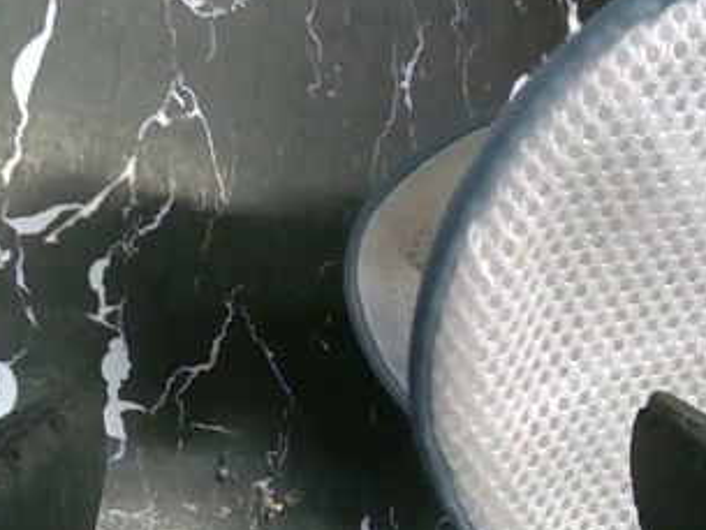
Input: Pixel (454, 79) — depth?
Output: 373 mm
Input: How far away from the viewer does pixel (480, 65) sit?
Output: 380 mm
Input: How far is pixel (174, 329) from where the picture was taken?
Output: 303 mm
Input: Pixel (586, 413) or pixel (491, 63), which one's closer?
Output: Pixel (586, 413)
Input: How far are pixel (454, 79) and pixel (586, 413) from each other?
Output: 201 mm
